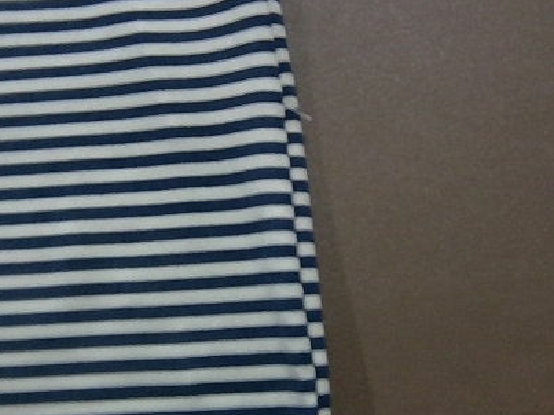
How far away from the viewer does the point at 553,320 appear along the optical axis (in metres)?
0.159

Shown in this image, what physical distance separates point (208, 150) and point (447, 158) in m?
0.063

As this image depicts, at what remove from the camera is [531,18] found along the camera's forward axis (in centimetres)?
17.3

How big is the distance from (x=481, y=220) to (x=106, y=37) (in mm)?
113

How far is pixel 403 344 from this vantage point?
158 millimetres

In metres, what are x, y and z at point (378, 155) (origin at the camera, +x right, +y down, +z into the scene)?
(0.027, -0.014, 0.167)

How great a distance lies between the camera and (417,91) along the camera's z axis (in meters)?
0.170

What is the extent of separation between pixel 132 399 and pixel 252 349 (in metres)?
0.032

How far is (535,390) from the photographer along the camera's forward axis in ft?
0.510

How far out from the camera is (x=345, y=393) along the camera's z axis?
0.156 m

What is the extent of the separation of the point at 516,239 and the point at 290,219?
5.8cm

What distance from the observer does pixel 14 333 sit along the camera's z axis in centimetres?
16.1

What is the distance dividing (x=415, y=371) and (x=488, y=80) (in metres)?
0.079

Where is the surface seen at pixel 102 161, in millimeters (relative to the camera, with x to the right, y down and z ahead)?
(-46, -12, 170)

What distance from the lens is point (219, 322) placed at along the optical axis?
0.159 metres

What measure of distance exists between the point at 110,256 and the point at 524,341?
107 mm

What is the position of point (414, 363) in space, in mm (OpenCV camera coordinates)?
(34, 39, 157)

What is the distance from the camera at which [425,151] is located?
6.57 inches
